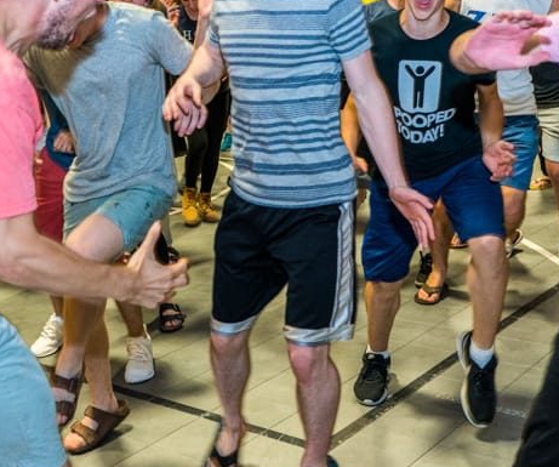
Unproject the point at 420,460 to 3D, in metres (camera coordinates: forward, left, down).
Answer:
(3.70, -0.52, 0.83)

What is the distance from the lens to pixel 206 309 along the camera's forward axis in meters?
5.55

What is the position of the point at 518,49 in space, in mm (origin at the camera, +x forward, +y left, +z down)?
(2486, -601, -464)

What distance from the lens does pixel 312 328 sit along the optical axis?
3265 millimetres

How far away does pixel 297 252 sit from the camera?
10.6 ft

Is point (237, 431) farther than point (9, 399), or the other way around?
point (237, 431)

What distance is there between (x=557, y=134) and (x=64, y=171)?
3253mm

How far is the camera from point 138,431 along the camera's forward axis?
405 centimetres

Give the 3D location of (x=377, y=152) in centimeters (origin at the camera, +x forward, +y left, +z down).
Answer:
(322, -32, -26)

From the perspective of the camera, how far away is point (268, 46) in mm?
3146

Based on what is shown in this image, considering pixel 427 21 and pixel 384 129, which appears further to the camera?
pixel 427 21

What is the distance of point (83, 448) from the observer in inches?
153

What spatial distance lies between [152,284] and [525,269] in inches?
156

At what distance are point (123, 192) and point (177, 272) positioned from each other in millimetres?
1104

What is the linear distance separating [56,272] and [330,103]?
1214 millimetres

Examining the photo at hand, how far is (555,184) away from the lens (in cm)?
615

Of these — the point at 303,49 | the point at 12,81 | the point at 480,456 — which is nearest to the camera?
the point at 12,81

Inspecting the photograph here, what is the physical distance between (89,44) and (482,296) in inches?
71.6

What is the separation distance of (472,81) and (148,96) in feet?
4.33

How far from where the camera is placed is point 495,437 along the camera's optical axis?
12.7 feet

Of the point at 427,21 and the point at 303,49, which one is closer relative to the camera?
the point at 303,49

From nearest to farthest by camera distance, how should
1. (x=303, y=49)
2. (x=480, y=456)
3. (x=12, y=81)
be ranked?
(x=12, y=81), (x=303, y=49), (x=480, y=456)

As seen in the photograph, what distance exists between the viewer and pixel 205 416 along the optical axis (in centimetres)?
416
